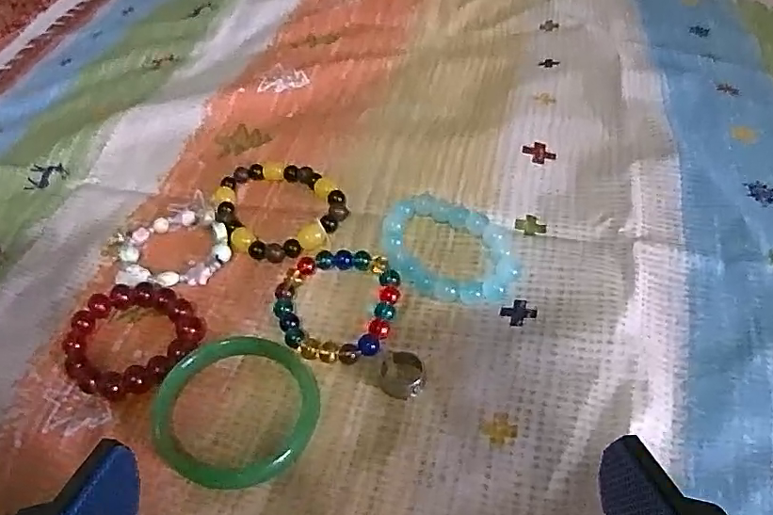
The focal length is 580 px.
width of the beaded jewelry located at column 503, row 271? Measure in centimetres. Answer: 7.3 cm
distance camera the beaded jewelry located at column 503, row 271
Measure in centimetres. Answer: 27.3 cm
